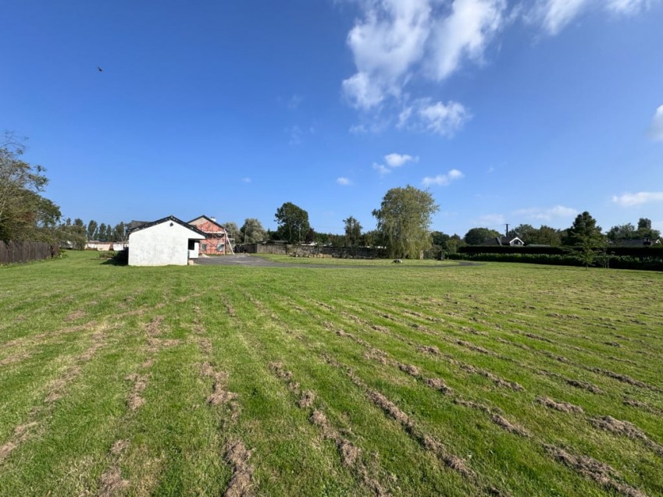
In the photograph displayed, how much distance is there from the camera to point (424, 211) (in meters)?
46.2

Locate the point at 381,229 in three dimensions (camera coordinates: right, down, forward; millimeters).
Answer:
(7767, -2867, 46992)

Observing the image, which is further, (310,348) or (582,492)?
(310,348)

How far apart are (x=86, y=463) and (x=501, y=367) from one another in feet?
15.5

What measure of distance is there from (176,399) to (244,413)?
0.83 metres

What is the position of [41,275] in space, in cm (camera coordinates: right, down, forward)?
(-1346, 128, 1408)

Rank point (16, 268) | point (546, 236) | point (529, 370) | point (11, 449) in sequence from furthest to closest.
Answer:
point (546, 236), point (16, 268), point (529, 370), point (11, 449)

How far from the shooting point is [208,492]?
2027 mm

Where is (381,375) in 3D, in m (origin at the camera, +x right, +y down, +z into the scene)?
(0.65, 1.67, 3.95)

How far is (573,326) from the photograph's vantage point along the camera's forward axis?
6717mm

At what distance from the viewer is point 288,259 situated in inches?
1347

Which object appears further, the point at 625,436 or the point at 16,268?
the point at 16,268

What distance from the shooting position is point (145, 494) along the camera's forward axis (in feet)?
6.55

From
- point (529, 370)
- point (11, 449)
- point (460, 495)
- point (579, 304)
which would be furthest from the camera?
point (579, 304)

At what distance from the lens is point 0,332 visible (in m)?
5.48

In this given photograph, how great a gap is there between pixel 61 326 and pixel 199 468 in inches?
225

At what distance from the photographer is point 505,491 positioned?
6.85ft

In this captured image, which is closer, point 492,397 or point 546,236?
point 492,397

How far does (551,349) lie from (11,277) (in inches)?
789

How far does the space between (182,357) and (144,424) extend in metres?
1.73

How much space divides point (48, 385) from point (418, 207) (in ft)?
151

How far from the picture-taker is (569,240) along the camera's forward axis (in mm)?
50071

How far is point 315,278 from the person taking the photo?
1480 cm
